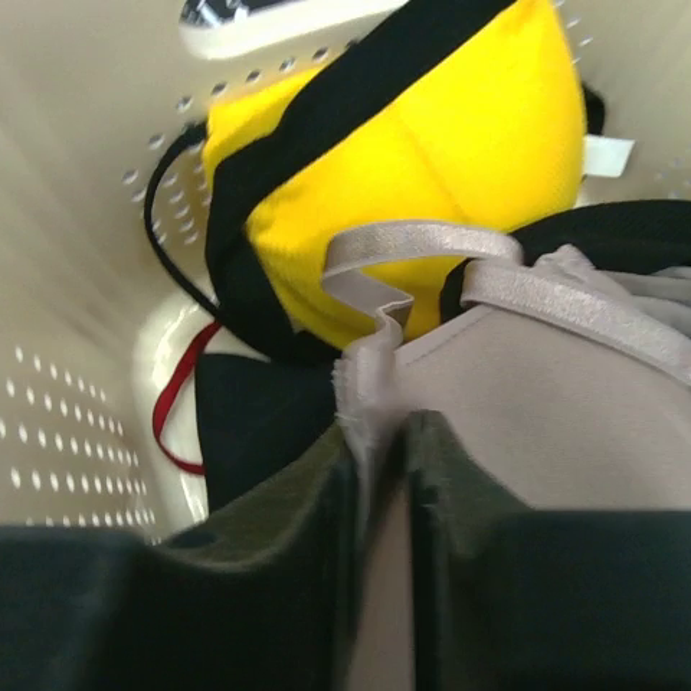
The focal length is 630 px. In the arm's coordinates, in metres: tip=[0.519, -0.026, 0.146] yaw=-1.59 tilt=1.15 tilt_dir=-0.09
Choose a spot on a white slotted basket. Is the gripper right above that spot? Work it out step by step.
White slotted basket: at (2, 320)
Spot straight below the gripper: (386, 423)
Gap right in the picture ≈ -0.081 m
Gap up in the picture ≈ 0.018 m
Picture right, in the arm's axes = (cos(yaw), sin(yaw)) = (cos(-1.59), sin(-1.59)) = (-0.019, -1.000)
Picture up, in the arm's axes = (-sin(yaw), cos(yaw)) = (1.000, -0.019)
Move = gap right × picture right + gap up × picture up = -0.081 × (-0.019, -1.000) + 0.018 × (1.000, -0.019) = (0.020, 0.081) m
Goal = tip + move = (0.519, -0.026) + (0.020, 0.081) = (0.539, 0.055) m
Length of the move = √(0.020² + 0.081²) = 0.083 m
Lined up (within 0.02 m)? 0.083 ≥ 0.02, so no
